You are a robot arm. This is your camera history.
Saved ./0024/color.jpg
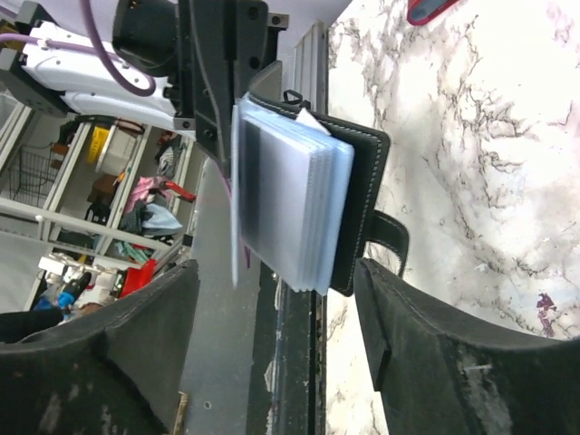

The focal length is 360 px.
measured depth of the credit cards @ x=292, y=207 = 7.1 inches
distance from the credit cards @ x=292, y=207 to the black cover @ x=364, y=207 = 1.4 inches
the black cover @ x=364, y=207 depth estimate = 6.9 inches
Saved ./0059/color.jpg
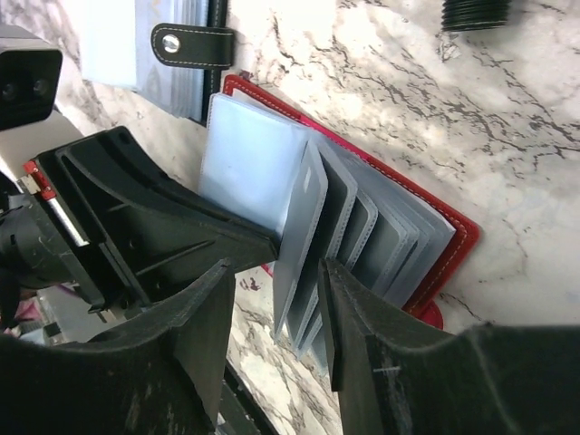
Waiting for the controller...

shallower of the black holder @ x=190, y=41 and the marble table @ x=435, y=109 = the marble table
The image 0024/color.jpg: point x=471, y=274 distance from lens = 10.1 inches
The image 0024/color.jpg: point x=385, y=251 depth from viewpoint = 13.2 inches
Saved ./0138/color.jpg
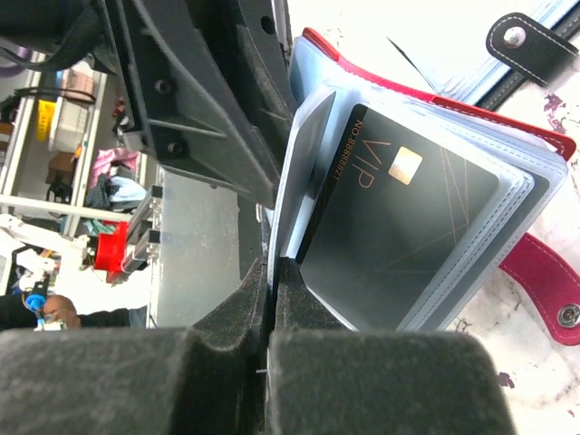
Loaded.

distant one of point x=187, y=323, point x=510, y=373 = point x=187, y=323
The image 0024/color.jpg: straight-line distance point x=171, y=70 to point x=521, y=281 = 12.5 inches
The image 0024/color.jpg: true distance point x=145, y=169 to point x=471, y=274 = 92.7 inches
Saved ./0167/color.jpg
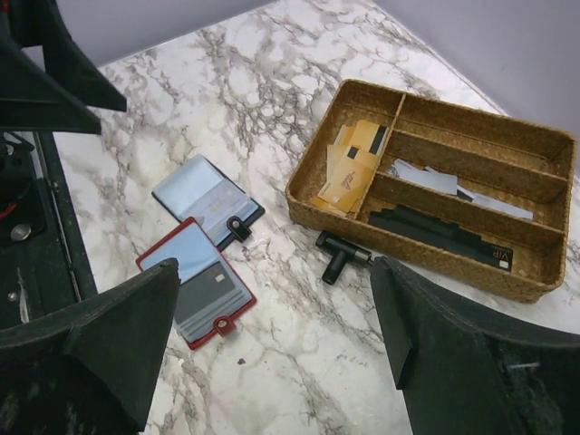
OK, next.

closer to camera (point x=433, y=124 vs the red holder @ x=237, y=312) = the red holder @ x=237, y=312
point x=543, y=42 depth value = 20.1 inches
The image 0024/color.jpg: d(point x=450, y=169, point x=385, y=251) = 3.7 inches
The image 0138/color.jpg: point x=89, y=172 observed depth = 79.0 inches
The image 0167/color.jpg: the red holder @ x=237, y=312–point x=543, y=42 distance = 22.9 inches
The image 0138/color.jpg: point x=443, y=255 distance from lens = 5.0 inches
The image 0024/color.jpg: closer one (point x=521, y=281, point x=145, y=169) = point x=521, y=281
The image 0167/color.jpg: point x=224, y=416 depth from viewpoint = 16.3 inches
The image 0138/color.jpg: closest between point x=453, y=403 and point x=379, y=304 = point x=453, y=403
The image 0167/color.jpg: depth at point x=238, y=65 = 27.5 inches
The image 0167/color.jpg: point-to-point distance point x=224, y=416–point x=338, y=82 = 22.6 inches
